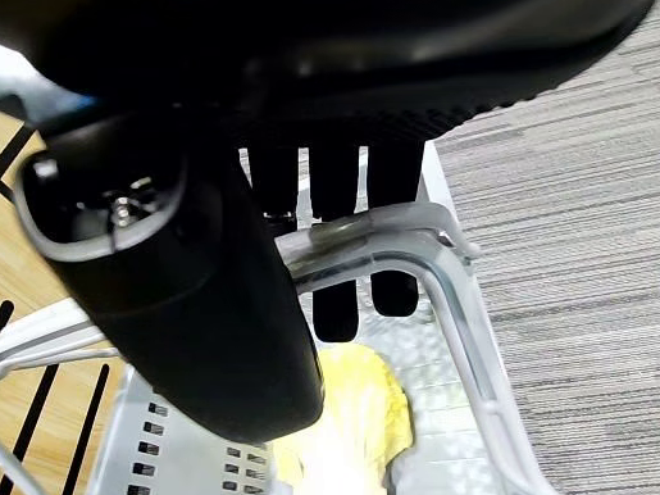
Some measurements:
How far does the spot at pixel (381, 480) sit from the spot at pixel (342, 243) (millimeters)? approx. 276 millimeters
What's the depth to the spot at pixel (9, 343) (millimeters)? approx. 134 millimeters
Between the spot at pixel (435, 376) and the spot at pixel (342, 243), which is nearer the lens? the spot at pixel (342, 243)
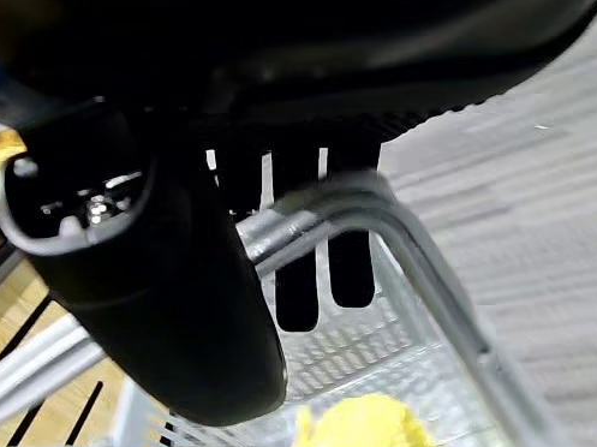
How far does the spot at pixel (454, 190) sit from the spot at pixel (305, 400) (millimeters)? approx. 907 millimeters
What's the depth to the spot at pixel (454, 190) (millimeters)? approx. 1127 millimeters
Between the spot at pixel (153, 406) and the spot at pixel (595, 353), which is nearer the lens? the spot at pixel (153, 406)
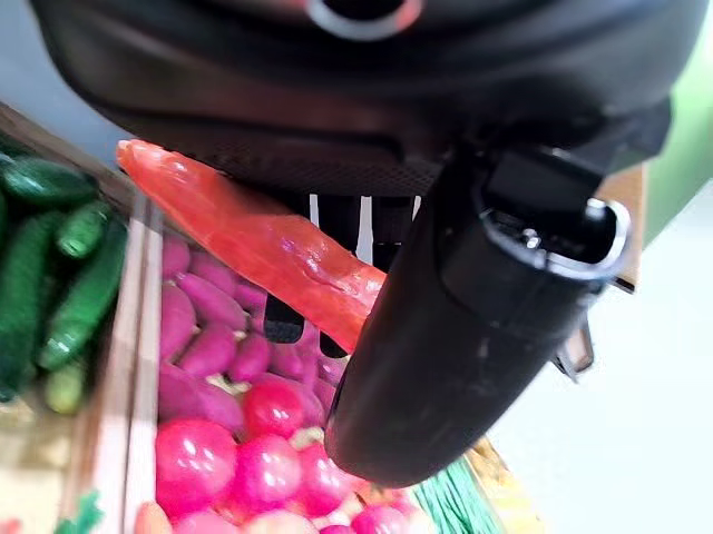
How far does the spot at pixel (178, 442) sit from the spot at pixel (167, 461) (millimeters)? approx. 13 millimeters
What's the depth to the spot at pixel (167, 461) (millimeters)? approx. 240 millimeters
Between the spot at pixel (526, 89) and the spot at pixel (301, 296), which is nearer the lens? the spot at pixel (526, 89)
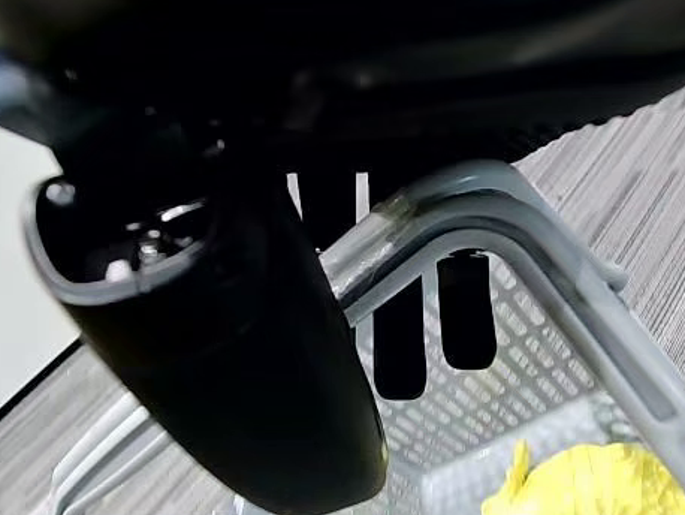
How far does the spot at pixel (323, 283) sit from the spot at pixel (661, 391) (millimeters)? approx. 82 millimeters
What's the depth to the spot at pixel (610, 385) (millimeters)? approx. 96 millimeters
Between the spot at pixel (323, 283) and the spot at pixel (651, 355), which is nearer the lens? the spot at pixel (323, 283)
